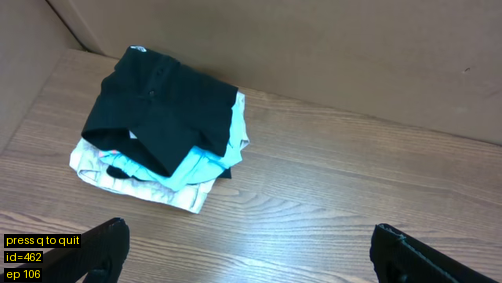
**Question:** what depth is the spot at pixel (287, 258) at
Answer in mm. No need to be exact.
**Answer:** That's 492 mm.

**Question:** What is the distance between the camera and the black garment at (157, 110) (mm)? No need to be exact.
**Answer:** It's 371 mm away.

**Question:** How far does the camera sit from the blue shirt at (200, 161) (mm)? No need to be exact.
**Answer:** It's about 420 mm away.

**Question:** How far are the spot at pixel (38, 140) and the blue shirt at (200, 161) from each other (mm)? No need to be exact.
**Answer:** Approximately 364 mm.

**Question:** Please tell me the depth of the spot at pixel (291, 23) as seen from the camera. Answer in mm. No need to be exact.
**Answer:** Looks like 414 mm.

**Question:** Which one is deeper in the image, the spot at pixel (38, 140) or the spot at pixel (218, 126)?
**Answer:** The spot at pixel (38, 140) lies farther out.

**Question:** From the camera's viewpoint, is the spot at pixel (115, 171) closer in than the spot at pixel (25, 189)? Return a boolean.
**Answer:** True

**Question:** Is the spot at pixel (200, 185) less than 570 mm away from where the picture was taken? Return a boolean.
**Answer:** True

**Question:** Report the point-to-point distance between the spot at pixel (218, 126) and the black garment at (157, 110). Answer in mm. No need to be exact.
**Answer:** approx 94 mm

